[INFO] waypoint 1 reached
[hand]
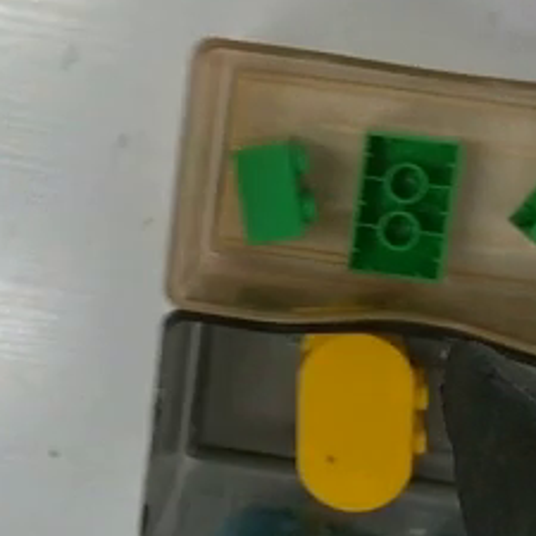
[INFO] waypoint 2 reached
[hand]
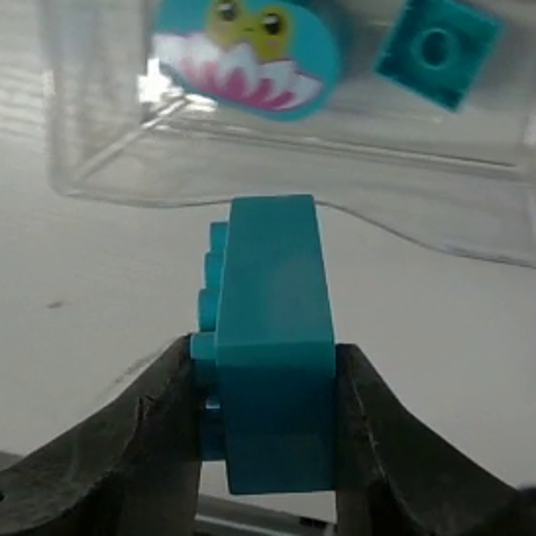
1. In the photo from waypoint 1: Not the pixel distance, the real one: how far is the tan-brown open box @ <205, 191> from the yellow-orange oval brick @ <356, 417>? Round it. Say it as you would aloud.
nine centimetres
